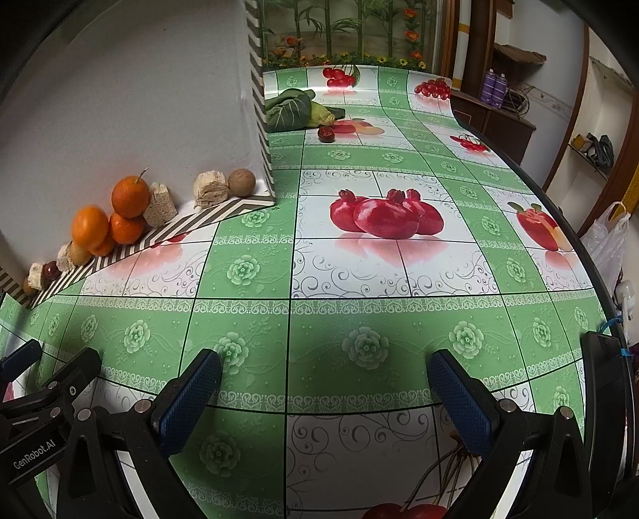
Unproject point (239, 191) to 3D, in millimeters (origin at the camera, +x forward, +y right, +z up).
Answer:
(176, -64, 73)

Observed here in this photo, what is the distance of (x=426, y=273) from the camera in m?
0.143

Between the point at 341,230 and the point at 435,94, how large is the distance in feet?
1.477

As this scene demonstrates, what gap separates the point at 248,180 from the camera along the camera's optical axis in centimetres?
17.3

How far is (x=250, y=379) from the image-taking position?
0.356ft

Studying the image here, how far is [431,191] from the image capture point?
0.198 meters

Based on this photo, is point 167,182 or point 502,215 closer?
point 167,182

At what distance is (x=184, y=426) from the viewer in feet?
0.220

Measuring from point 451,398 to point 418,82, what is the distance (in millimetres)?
532

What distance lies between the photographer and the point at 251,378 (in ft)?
0.357

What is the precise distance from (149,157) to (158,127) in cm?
2.5

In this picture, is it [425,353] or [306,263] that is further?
[306,263]

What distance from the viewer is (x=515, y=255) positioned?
6.08 inches

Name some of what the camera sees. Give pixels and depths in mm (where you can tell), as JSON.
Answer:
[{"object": "oranges", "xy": [129, 196], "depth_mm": 132}, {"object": "plastic bag", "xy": [607, 239]}, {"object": "fruit-print tablecloth", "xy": [359, 279], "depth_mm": 141}, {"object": "loose red date", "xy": [326, 134], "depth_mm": 247}]

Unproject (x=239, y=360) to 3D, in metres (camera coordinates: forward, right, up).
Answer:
(0.114, -0.041, -0.038)

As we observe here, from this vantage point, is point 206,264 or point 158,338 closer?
point 158,338

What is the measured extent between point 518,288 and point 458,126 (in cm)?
38.9

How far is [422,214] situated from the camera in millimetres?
178
